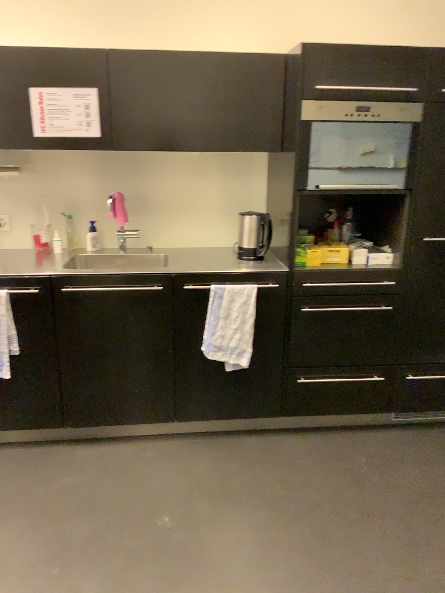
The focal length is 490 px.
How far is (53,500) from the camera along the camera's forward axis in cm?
208

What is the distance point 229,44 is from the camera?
8.48 ft

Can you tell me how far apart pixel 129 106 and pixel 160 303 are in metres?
0.94

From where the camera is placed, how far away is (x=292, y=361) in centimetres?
249

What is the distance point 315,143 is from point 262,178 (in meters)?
0.65

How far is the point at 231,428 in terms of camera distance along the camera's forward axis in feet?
8.44

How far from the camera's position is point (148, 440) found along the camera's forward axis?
252cm

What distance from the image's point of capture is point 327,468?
7.64 ft

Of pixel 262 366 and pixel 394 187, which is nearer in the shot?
pixel 394 187

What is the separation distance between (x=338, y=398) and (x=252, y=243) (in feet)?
3.08

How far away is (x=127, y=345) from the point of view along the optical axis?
93.3 inches

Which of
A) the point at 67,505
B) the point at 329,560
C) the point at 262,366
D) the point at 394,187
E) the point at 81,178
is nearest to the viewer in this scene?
the point at 329,560

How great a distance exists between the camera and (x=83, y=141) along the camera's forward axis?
2332 millimetres

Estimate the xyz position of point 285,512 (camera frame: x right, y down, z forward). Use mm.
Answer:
(262, 917, 2031)

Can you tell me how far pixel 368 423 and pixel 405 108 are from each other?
161cm

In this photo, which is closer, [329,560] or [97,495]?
[329,560]

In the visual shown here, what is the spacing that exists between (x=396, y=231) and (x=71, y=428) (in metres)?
1.88

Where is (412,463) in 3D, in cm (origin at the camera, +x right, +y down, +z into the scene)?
(92, 84, 238)

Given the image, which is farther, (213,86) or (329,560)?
(213,86)

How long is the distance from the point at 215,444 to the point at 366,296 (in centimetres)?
107

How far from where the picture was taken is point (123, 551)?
1819 millimetres

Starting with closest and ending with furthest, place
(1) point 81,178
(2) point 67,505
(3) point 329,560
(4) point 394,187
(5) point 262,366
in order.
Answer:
(3) point 329,560 → (2) point 67,505 → (4) point 394,187 → (5) point 262,366 → (1) point 81,178

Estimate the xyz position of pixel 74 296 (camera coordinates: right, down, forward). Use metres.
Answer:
(-0.68, 0.03, 2.27)
